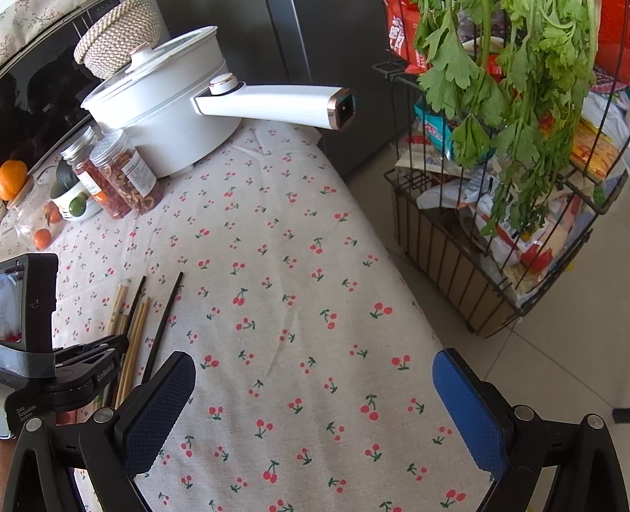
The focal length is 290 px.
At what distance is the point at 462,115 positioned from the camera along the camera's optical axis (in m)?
0.14

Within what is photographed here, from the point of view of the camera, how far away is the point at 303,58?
0.45m

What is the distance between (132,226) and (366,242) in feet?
1.08

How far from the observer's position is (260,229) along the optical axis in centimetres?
30.9

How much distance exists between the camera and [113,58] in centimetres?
30.9

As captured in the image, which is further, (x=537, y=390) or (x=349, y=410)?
(x=537, y=390)

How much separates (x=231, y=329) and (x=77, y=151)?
332mm

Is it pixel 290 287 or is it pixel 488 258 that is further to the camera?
pixel 488 258

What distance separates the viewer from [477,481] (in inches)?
5.43

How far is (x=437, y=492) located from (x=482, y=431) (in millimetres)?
144

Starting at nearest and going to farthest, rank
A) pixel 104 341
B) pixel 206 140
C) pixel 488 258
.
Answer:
pixel 104 341
pixel 488 258
pixel 206 140

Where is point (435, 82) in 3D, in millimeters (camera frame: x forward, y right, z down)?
(130, 65, -101)

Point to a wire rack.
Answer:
(488, 242)

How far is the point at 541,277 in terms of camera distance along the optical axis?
0.25 meters

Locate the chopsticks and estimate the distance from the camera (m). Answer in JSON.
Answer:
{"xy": [136, 334], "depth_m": 0.261}

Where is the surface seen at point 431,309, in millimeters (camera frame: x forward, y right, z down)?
(532, 219, 85)

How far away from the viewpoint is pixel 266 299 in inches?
10.28

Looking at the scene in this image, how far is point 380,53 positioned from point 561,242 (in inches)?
23.82

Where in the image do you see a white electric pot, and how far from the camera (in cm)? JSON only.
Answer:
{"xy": [165, 110], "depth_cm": 31.0}

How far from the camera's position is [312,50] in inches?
17.45
